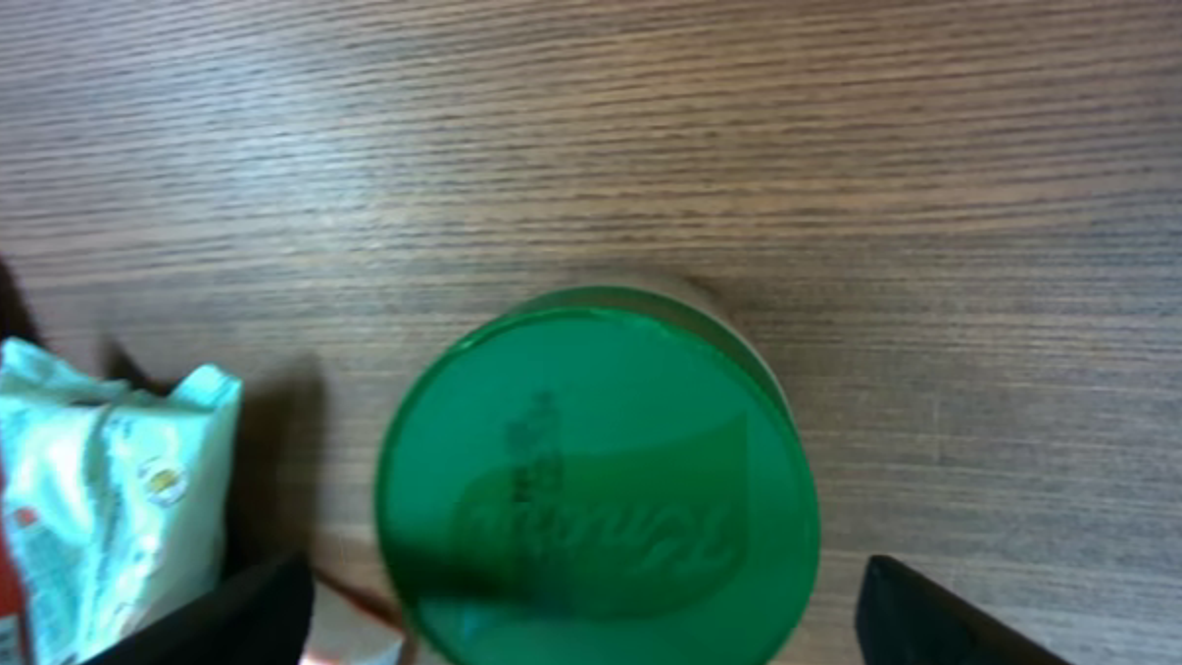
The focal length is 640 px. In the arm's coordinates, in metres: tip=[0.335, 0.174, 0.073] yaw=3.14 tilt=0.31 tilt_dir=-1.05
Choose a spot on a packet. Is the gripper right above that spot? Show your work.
Packet: pixel (112, 452)
Going straight down, the gripper lands at: (582, 584)
Error right in the image: about -0.130 m
Error up in the image: about -0.002 m
Image right, in the arm's axes = (cos(yaw), sin(yaw)) = (cos(3.14), sin(3.14)) = (-1.000, 0.002)
Image up, in the arm's axes = (-sin(yaw), cos(yaw)) = (-0.002, -1.000)
Move = error right * image right + error up * image up = -0.130 * (-1.000, 0.002) + (-0.002) * (-0.002, -1.000) = (0.130, 0.002) m
Target = tip + move = (0.335, 0.174) + (0.130, 0.002) = (0.465, 0.176) m
Distance to move = sqrt(0.130^2 + 0.002^2) = 0.130 m
Lined up (within 0.02 m)? 0.130 >= 0.02, so no
